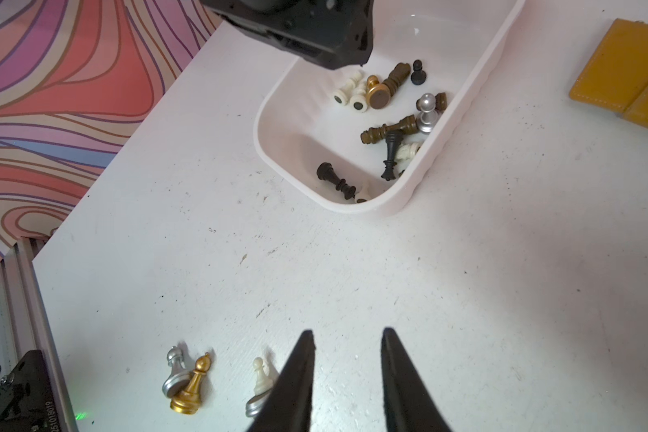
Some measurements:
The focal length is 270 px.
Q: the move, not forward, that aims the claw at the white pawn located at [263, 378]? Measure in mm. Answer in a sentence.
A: Relative to where the gripper currently aims, the white pawn located at [263, 378] lies 73 mm to the left and 149 mm down.
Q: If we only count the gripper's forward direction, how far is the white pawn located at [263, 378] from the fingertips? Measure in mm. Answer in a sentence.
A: Moving straight along its axis, the tool tip reaches the level of the white pawn located at [263, 378] after 75 mm.
